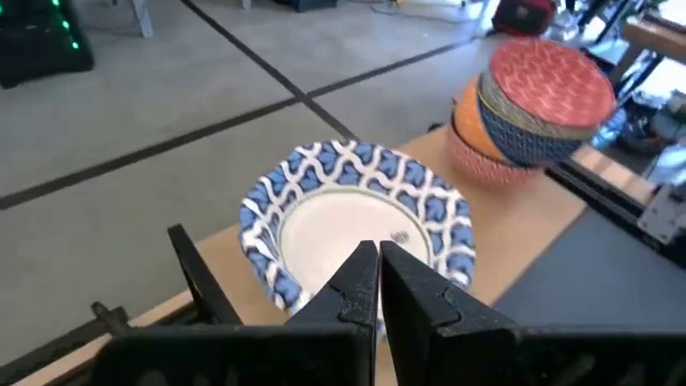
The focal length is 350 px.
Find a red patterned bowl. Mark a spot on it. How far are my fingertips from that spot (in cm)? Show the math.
Where the fingertips would meet: at (378, 257), depth ~ 11.0 cm
Red patterned bowl: at (494, 173), depth ~ 36.2 cm
Forward = object depth - fingertip depth = 36.2 - 11.0 = 25.2 cm
Right of the fingertips ~ 14.5 cm
Down from the fingertips ~ -4.3 cm
Total distance = sqrt(forward**2 + right**2 + down**2) = sqrt(25.2**2 + 14.5**2 + (-4.3)**2) = 29.4 cm
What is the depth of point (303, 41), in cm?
255.7
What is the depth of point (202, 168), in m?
1.546
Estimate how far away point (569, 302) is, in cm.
50.3
